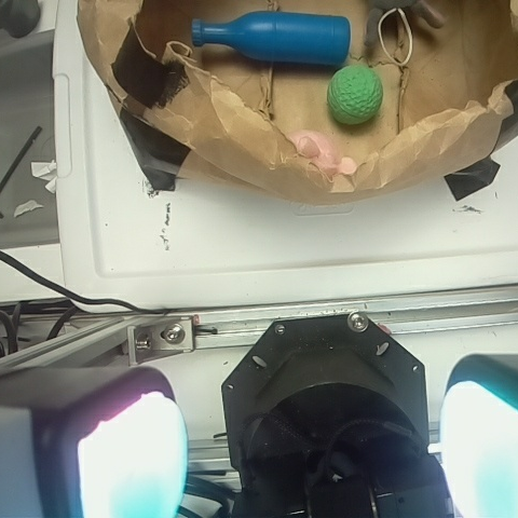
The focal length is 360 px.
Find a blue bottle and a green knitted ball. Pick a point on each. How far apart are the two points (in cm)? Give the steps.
Blue bottle: at (280, 37), depth ≈ 25.9 cm
Green knitted ball: at (355, 94), depth ≈ 26.2 cm
Offset across the image ≈ 7.1 cm
Depth offset = 26.2 − 25.9 = 0.3 cm
Distance = √(offset across the image² + depth offset²) = √(7.1² + 0.3²) = 7.1 cm
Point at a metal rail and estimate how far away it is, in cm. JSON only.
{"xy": [404, 313], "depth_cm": 27.9}
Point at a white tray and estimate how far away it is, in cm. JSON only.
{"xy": [297, 239], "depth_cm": 28.4}
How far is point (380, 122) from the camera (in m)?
0.284
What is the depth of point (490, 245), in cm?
28.0
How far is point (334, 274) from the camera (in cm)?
28.2
